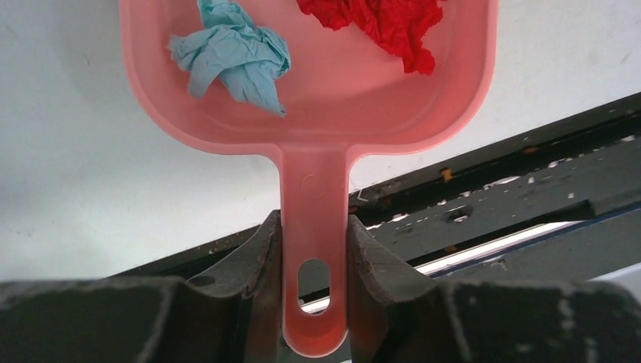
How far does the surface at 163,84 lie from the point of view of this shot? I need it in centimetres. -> 12.8 centimetres
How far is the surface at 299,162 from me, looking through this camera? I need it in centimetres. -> 12.0 centimetres
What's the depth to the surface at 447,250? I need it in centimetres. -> 23.8 centimetres
